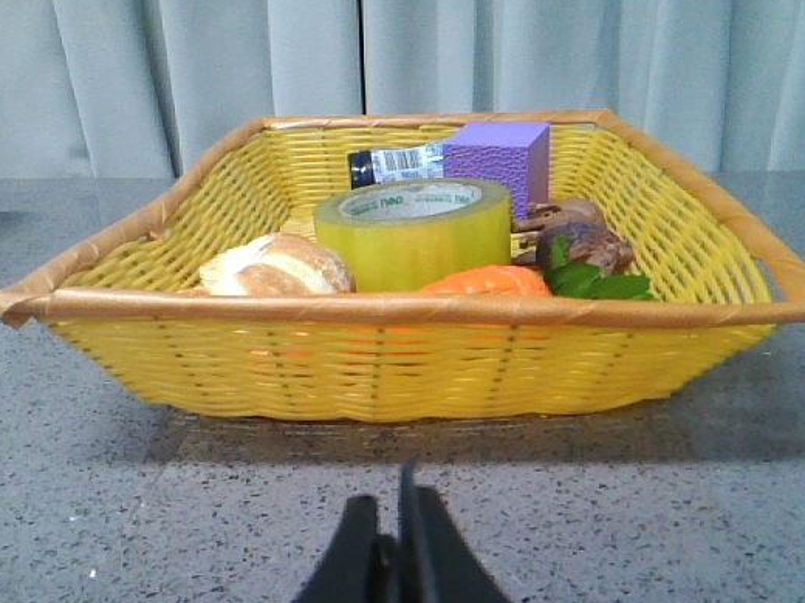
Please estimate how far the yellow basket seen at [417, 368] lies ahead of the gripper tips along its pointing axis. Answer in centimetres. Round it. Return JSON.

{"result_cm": 16}

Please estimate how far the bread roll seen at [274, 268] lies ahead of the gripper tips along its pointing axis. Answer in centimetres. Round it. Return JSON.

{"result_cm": 23}

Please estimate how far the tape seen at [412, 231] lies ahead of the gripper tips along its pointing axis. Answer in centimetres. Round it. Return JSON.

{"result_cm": 28}

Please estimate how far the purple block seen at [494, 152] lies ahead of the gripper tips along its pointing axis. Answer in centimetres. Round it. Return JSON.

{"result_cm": 42}

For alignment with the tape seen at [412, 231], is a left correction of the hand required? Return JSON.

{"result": false}

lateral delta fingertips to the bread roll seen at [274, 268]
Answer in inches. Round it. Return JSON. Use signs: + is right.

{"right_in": -2}

